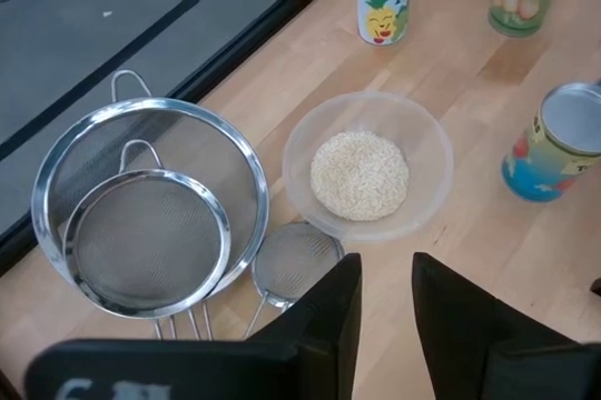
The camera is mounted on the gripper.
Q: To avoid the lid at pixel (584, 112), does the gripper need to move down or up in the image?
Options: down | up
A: down
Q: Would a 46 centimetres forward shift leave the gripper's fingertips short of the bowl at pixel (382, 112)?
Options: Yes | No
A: No
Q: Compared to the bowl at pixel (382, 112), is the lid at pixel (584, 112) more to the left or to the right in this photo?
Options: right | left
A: right
